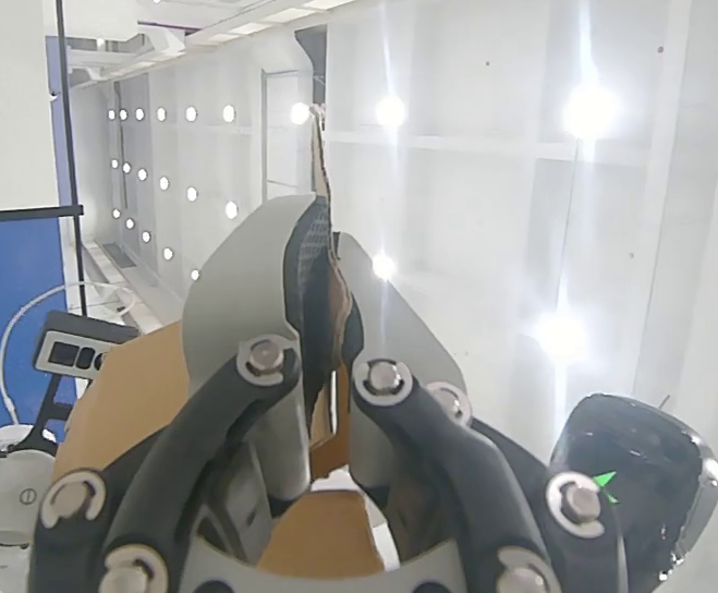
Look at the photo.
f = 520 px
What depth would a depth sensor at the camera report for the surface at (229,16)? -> 6.19 meters.
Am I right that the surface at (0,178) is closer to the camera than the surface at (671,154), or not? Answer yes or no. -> Yes.
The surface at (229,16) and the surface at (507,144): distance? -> 3.98 meters.
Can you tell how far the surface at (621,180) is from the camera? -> 4.22 meters.
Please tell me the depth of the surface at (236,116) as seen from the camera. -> 6.80 meters.
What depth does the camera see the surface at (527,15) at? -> 4.43 meters.
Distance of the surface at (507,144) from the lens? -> 4.73 meters.
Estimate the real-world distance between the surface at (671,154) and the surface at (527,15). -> 1.71 meters.
